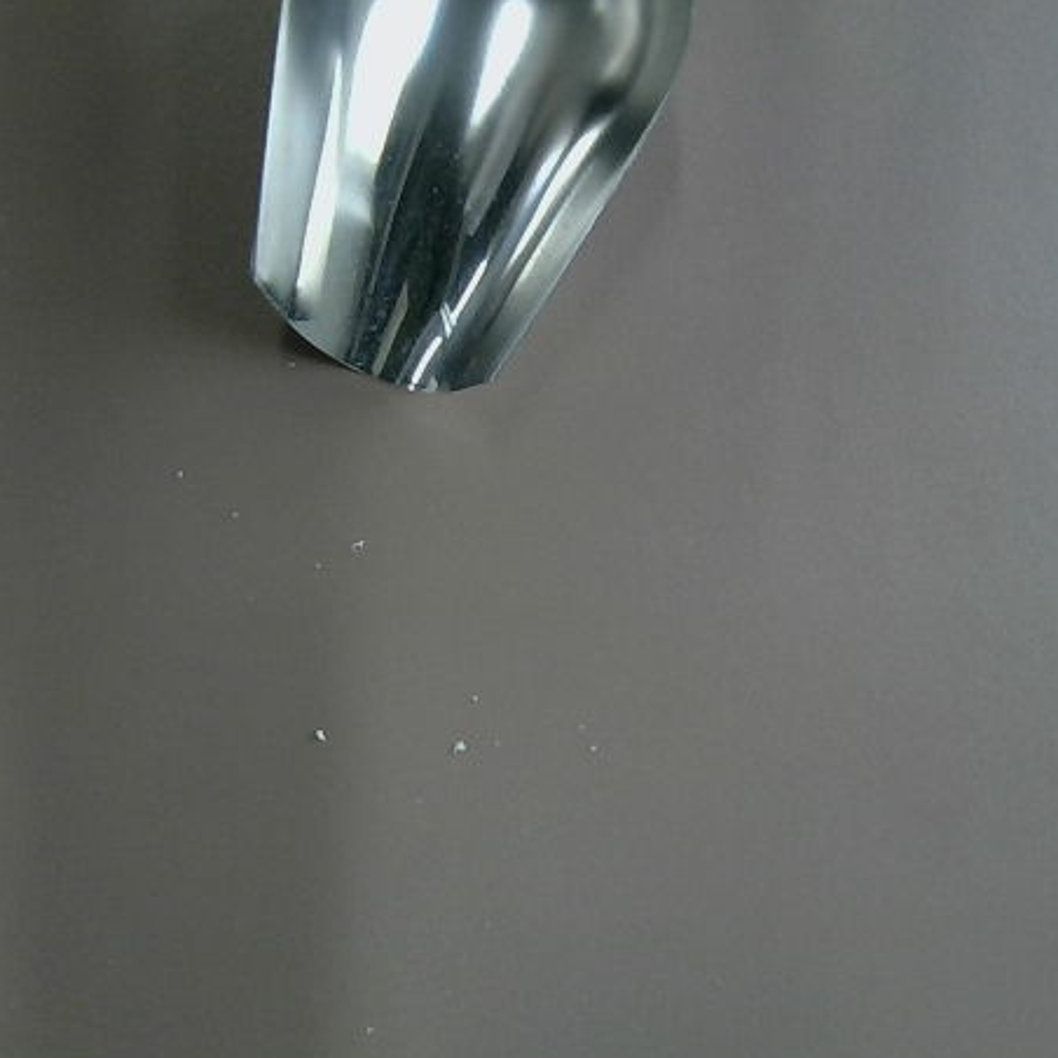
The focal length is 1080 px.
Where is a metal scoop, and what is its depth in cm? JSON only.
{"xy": [471, 87], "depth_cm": 27.4}
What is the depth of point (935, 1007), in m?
0.319
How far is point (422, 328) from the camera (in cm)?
28.7
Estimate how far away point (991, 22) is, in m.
0.301
